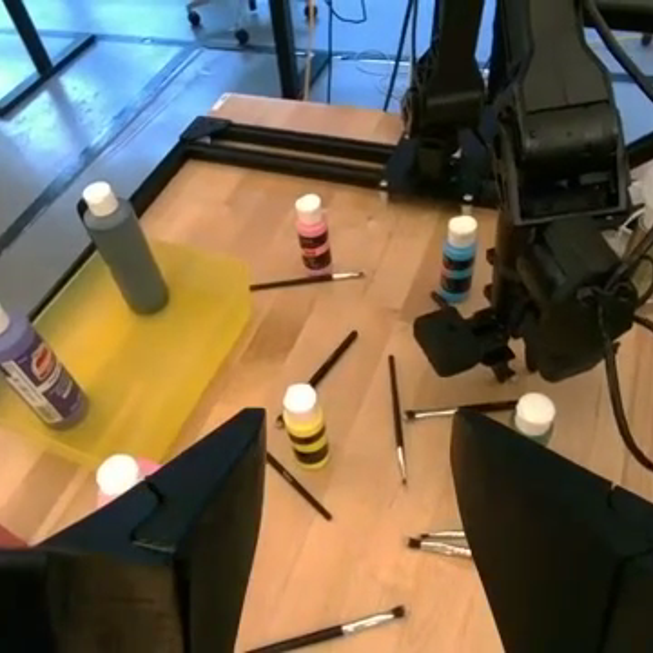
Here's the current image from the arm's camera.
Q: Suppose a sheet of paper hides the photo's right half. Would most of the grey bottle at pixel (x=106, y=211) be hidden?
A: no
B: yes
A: A
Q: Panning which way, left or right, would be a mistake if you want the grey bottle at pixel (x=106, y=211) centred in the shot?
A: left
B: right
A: B
